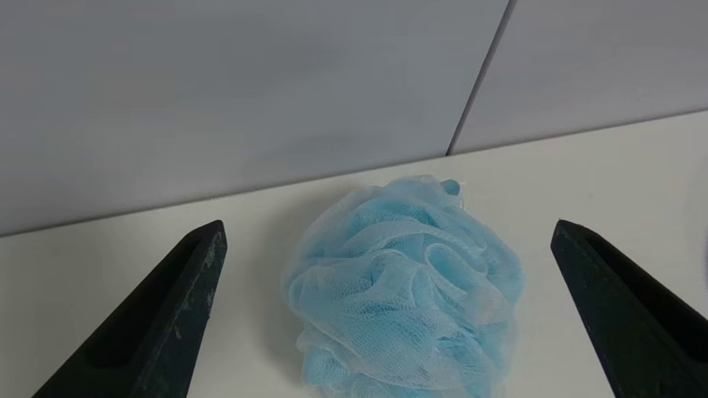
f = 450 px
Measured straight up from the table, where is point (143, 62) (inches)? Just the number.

5.9

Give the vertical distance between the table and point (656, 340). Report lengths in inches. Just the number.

9.3

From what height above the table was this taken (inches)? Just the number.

12.6

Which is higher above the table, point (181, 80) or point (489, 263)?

point (181, 80)

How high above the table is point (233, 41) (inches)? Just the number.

6.1

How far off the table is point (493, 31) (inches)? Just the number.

5.2

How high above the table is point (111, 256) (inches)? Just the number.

0.0

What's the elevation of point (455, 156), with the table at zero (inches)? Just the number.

0.0

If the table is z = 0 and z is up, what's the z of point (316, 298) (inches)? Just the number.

3.3

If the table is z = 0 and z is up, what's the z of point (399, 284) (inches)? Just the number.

4.1

